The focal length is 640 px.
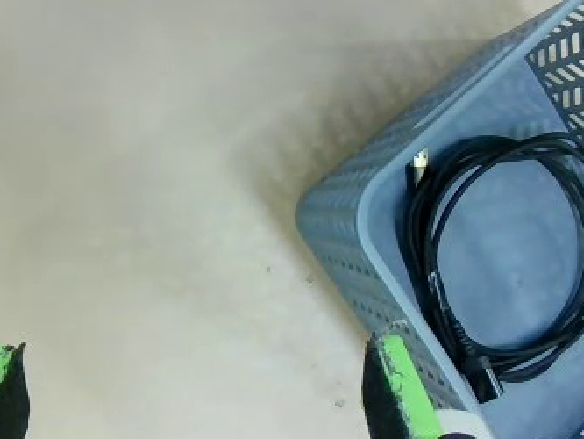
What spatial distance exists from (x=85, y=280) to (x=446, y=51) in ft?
0.874

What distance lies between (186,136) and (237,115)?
32mm

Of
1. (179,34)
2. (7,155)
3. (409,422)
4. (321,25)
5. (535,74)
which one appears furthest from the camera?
(535,74)

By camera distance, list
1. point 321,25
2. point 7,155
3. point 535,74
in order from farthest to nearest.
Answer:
point 535,74
point 321,25
point 7,155

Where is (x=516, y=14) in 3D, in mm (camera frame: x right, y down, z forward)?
(162, -139, 415)

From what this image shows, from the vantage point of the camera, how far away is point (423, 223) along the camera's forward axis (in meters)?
0.379

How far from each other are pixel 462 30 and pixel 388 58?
0.061 meters

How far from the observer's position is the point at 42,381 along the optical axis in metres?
0.336

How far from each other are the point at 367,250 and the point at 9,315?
0.205 metres

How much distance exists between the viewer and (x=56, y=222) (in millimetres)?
335

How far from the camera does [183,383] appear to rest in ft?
1.176

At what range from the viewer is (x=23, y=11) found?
0.324 metres

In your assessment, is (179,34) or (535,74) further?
(535,74)

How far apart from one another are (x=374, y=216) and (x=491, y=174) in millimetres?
90

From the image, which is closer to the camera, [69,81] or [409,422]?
[409,422]

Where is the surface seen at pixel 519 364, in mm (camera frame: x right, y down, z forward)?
(158, 99, 413)

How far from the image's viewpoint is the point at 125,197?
1.132ft

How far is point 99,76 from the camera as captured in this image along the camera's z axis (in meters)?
0.338

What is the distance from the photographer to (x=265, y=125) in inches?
14.42

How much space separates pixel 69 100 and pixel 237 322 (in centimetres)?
15.9

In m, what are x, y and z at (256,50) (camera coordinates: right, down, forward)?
(-0.019, -0.099, 0.363)

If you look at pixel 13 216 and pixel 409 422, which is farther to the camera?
pixel 13 216

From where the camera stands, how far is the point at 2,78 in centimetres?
32.3
